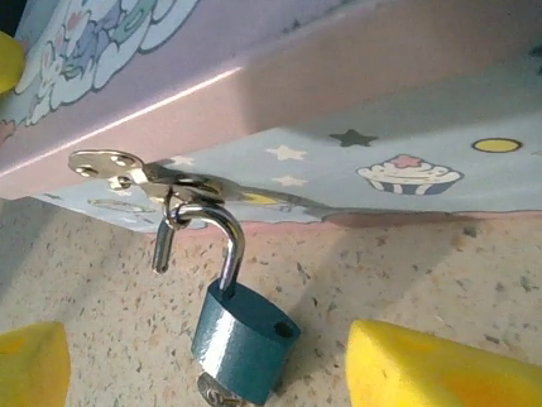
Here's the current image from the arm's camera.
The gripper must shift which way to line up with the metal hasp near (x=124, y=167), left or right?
left
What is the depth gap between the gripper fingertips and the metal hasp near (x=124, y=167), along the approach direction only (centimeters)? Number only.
2.4
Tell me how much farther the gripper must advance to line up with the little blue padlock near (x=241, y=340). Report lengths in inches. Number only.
0.7
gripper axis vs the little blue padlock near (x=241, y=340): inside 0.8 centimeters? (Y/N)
N.
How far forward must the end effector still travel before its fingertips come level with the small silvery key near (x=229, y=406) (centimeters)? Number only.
2.1
